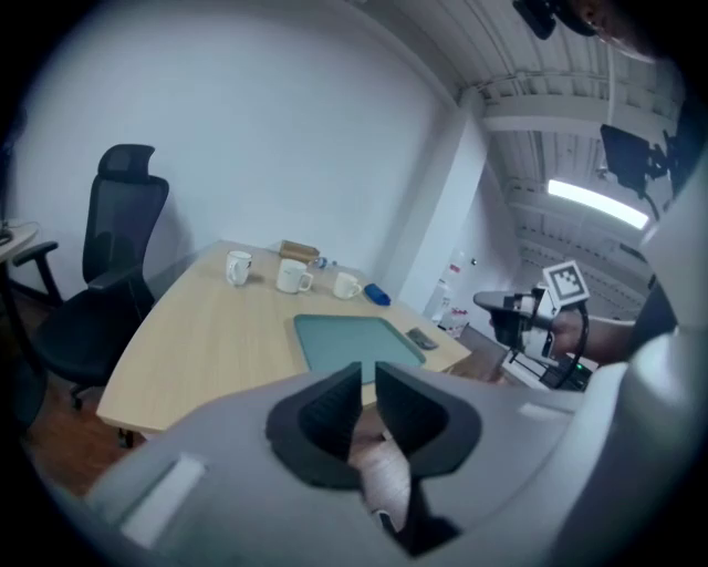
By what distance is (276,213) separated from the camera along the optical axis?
92.4 cm

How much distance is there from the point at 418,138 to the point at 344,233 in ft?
3.51

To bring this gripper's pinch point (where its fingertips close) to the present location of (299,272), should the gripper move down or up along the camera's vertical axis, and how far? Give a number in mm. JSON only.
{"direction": "up", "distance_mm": 84}

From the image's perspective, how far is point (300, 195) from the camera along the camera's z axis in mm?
947

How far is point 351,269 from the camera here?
1.28 meters

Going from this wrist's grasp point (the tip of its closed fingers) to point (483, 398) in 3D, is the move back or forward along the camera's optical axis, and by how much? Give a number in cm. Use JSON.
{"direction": "back", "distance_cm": 6.3}

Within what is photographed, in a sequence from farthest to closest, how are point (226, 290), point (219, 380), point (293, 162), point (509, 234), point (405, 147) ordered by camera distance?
point (509, 234)
point (405, 147)
point (293, 162)
point (226, 290)
point (219, 380)

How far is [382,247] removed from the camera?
1.40m

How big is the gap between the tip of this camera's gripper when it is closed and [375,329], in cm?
44.7

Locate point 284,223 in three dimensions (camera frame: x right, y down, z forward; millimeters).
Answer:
(-457, -371, 973)

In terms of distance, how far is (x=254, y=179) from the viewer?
0.79 metres

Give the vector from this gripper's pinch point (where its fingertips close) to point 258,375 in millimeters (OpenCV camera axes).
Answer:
(-175, 106, 127)

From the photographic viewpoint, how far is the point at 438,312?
1866 mm

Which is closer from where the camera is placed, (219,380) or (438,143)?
(219,380)

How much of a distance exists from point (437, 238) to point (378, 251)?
0.52 metres

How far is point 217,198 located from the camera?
723mm

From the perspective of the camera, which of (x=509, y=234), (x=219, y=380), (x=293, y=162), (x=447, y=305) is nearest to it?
(x=219, y=380)

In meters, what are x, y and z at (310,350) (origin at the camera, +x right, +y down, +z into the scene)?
(-0.103, 0.151, 0.344)

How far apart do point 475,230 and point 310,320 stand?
2797 millimetres

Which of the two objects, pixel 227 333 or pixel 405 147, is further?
pixel 405 147

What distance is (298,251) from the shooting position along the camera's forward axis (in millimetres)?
967

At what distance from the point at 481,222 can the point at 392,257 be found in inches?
78.42

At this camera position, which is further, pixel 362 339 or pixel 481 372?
pixel 481 372

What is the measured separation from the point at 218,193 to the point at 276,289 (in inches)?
29.36

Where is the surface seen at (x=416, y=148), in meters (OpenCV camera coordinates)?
(0.505, -1.134, 1.156)

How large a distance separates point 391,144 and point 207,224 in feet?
4.50

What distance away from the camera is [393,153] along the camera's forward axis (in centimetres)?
109.4
